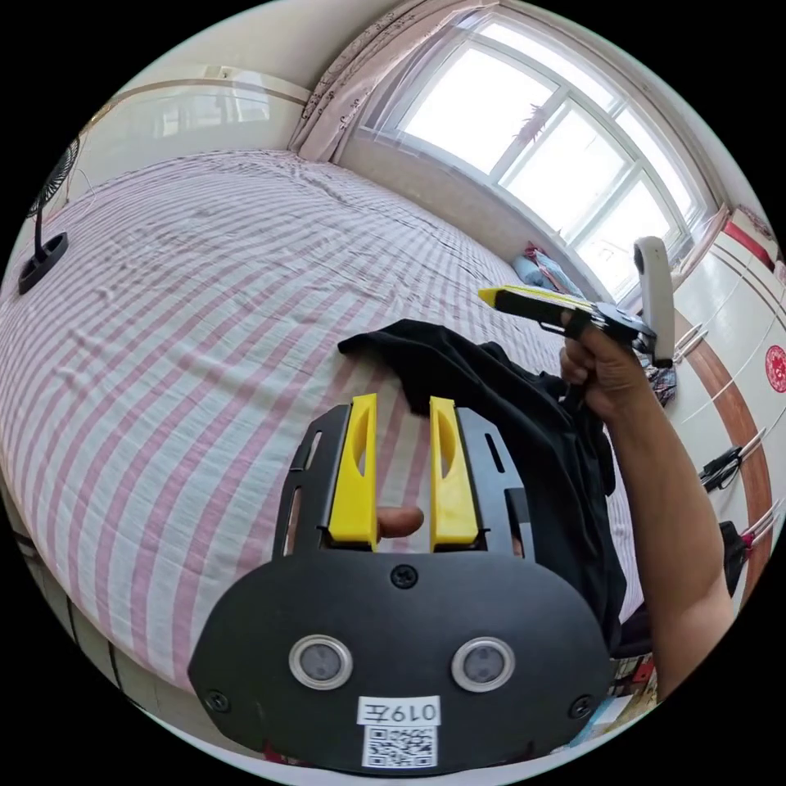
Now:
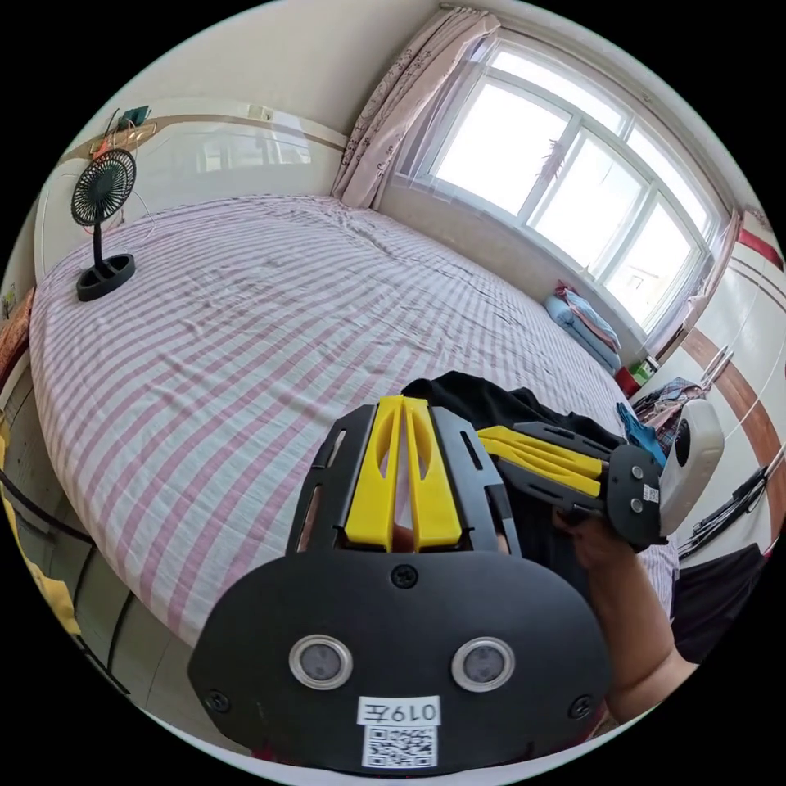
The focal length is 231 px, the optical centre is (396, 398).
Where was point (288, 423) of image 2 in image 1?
[187, 392]
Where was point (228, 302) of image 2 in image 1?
[145, 259]
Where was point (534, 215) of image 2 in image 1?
[507, 175]
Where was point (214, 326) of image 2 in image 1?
[126, 288]
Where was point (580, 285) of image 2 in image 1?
[551, 248]
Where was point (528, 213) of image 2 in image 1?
[501, 172]
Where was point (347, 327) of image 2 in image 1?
[276, 272]
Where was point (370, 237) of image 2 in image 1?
[324, 186]
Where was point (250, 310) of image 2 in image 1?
[165, 264]
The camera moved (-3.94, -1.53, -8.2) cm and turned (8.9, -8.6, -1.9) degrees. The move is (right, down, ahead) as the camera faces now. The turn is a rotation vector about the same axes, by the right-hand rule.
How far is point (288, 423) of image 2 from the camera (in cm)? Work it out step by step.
In image 1: (187, 392)
Lens distortion: too large to triangulate
Depth ~ 28.3 cm
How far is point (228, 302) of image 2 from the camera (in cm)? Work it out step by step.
In image 1: (145, 259)
Lens distortion: too large to triangulate
Depth ~ 37.1 cm
